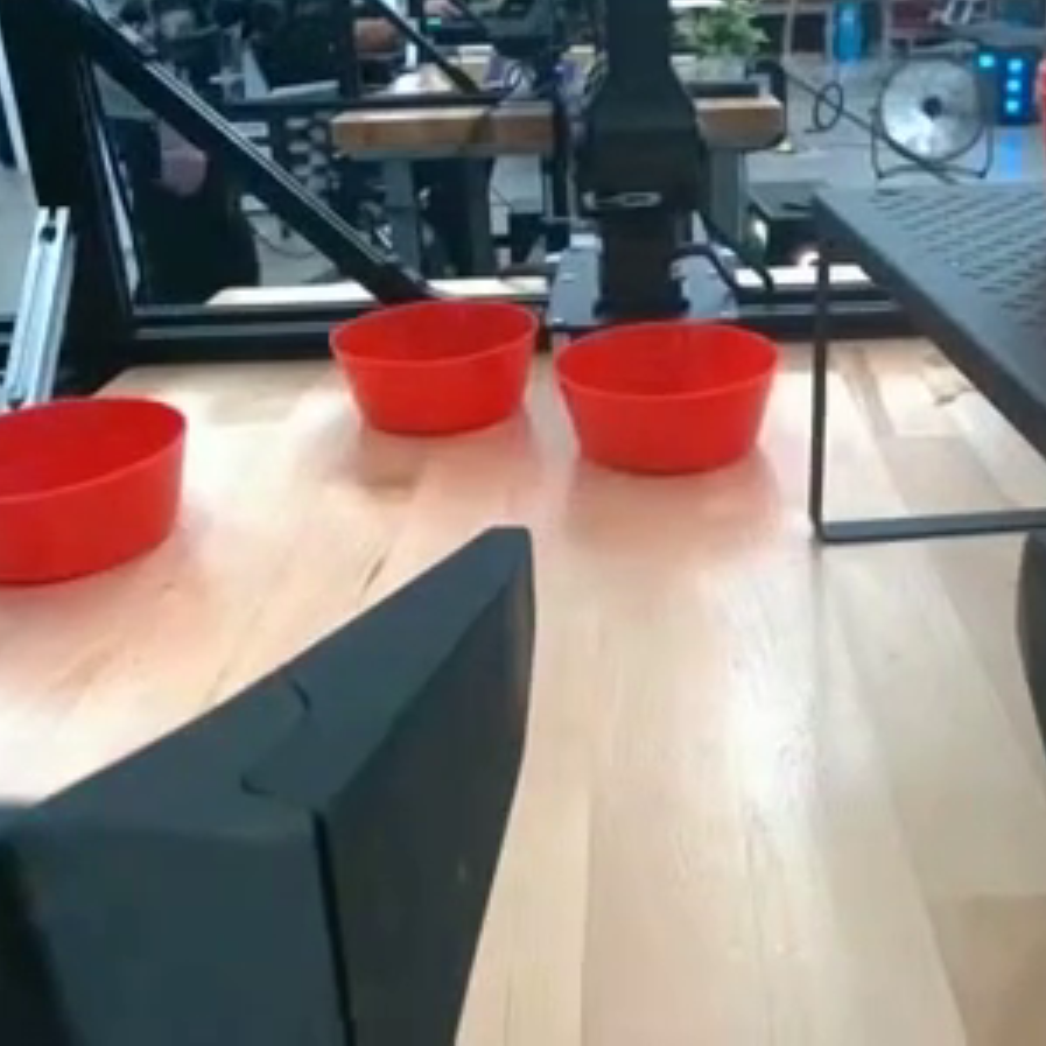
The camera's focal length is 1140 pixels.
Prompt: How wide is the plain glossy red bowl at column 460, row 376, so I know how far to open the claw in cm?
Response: 10.6 cm

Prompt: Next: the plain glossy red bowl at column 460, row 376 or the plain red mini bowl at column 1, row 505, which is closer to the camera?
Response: The plain red mini bowl

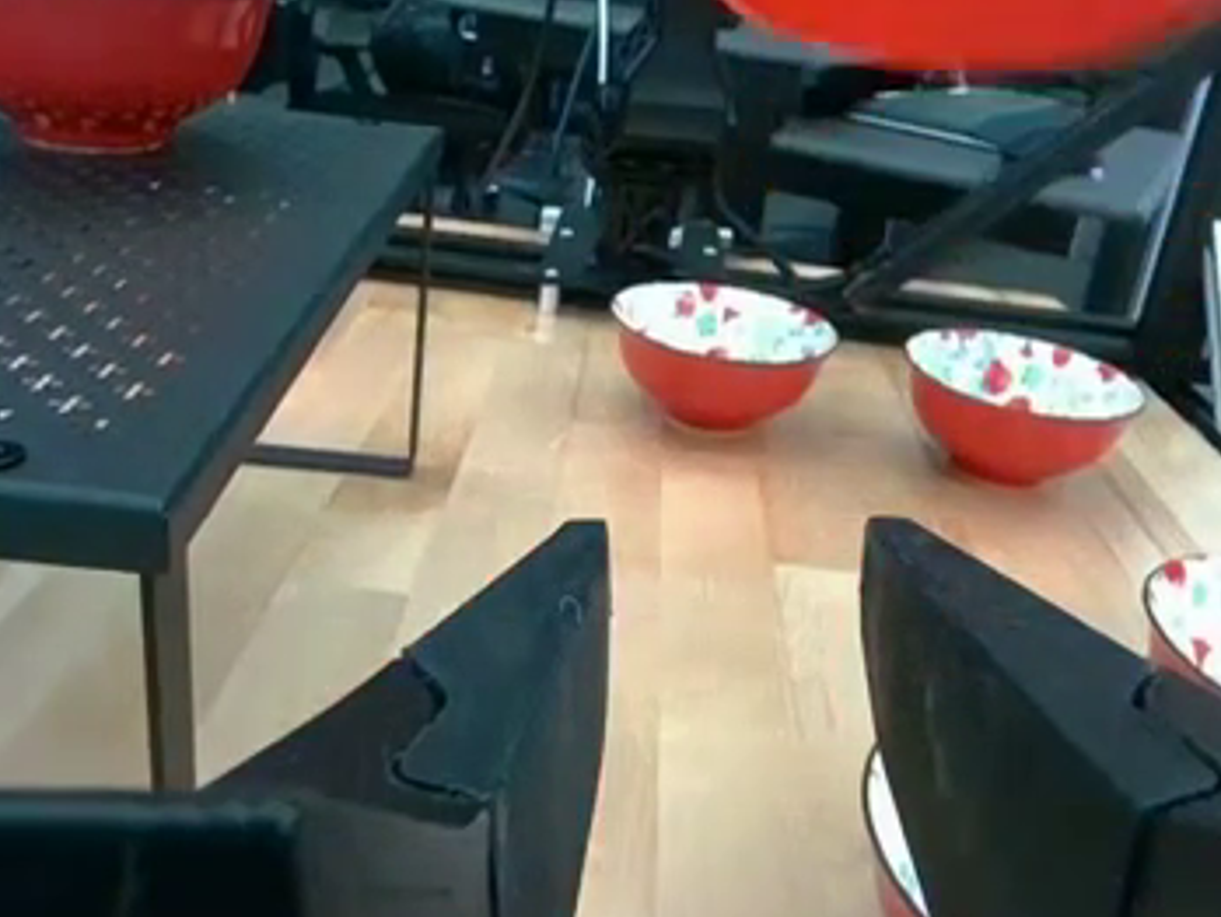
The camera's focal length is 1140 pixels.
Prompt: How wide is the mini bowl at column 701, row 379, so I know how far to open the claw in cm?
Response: 10.1 cm

